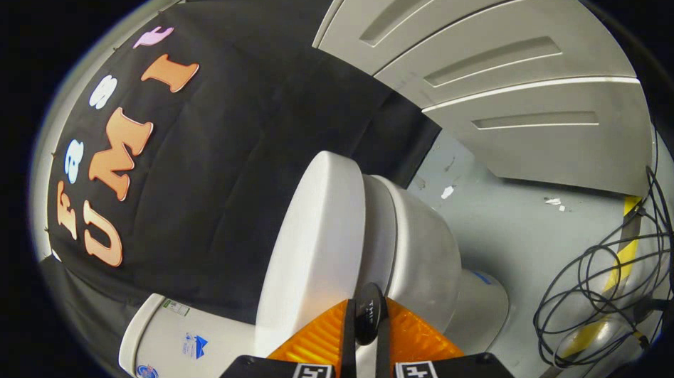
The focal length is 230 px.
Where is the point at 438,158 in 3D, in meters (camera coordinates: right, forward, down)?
(0.365, 0.786, -0.134)

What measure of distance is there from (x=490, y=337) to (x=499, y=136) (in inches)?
17.31

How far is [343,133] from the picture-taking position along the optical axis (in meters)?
0.933

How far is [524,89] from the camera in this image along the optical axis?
0.180 meters

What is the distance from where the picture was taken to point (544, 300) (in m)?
0.263

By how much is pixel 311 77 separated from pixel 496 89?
31.96 inches

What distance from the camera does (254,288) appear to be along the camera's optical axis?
94.4 centimetres

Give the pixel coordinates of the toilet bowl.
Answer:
(422, 258)

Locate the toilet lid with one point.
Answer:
(314,244)

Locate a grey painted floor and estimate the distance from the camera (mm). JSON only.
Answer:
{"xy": [510, 223], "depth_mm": 434}

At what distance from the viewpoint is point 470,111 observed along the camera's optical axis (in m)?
0.307

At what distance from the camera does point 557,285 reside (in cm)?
25.2

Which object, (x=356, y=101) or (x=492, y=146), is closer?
(x=492, y=146)

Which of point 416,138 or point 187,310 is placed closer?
point 187,310

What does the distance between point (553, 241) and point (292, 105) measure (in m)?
0.976

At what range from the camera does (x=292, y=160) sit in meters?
0.901

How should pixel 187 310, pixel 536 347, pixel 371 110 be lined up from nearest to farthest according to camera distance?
pixel 536 347
pixel 187 310
pixel 371 110

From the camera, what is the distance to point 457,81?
25.7 cm

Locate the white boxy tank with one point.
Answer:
[181,351]

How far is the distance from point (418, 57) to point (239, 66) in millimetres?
849

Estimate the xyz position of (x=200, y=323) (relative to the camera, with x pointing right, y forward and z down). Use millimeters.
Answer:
(-329, 374, 331)
